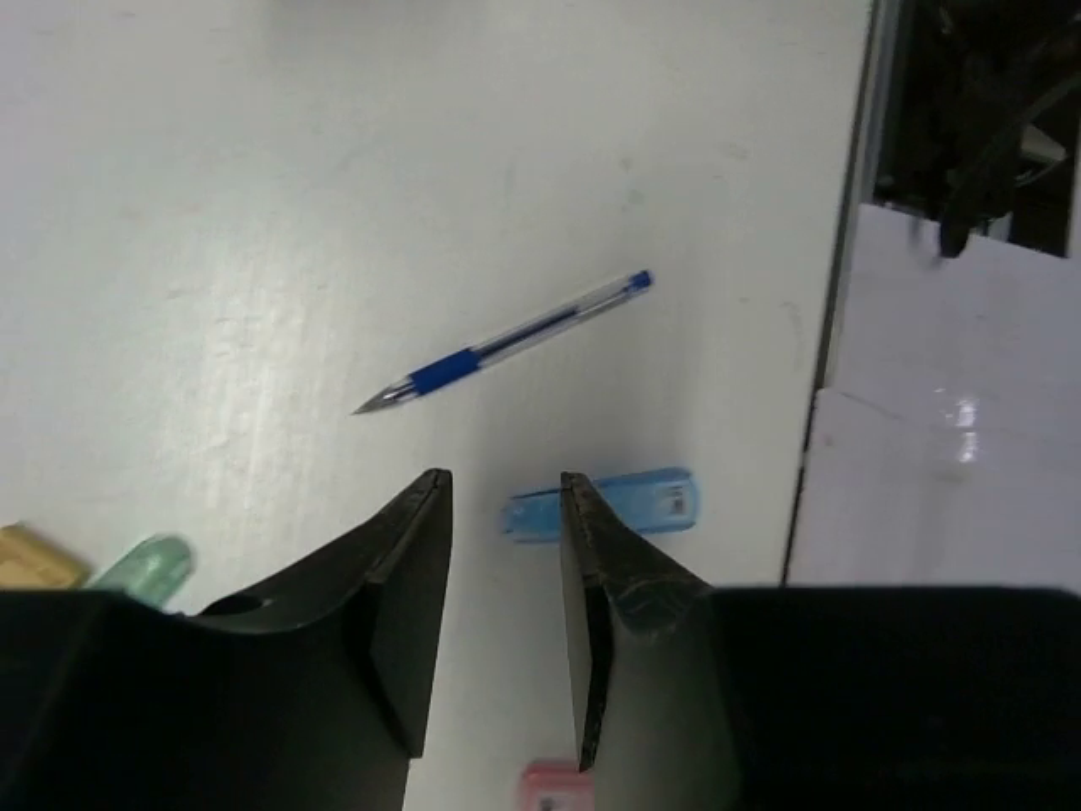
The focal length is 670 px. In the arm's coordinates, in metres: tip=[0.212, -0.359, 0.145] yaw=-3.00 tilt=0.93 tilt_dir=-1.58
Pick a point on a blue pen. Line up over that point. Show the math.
Blue pen: pixel (467, 362)
Spot straight below the gripper: (455, 461)
Gap right in the image: about 0.004 m
Gap up in the image: about 0.042 m
Image right, in the arm's axes = (cos(yaw), sin(yaw)) = (cos(-3.00), sin(-3.00)) = (-0.990, -0.141)
Image up, in the arm's axes = (-sin(yaw), cos(yaw)) = (0.141, -0.990)
Move = gap right * image right + gap up * image up = 0.004 * (-0.990, -0.141) + 0.042 * (0.141, -0.990) = (0.002, -0.042) m
Target = tip + move = (0.212, -0.359) + (0.002, -0.042) = (0.214, -0.401) m
Length of the move = sqrt(0.002^2 + (-0.042)^2) = 0.042 m
Already lined up (within 0.02 m)? 0.042 >= 0.02, so no
